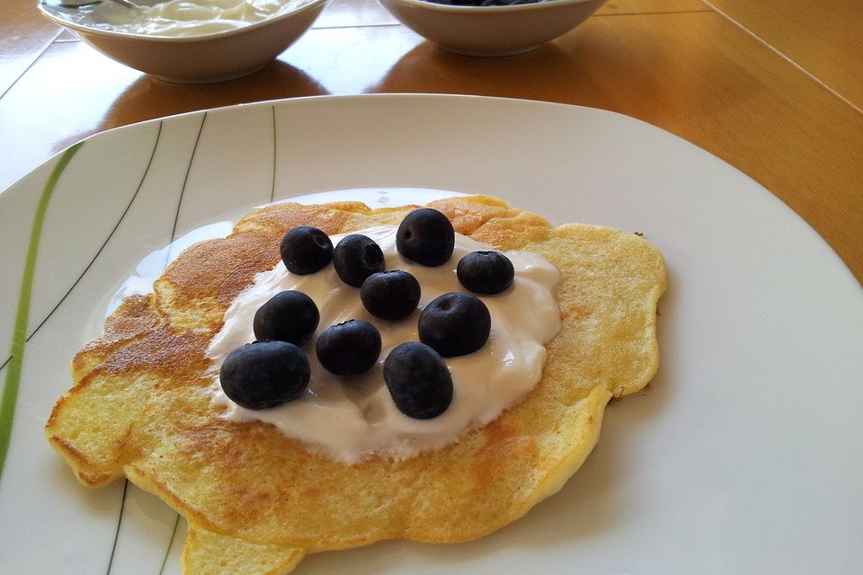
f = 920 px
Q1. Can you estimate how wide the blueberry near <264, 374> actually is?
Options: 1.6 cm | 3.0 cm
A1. 1.6 cm

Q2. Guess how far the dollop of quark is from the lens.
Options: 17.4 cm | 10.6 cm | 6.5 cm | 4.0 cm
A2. 17.4 cm

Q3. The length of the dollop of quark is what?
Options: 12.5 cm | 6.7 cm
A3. 6.7 cm

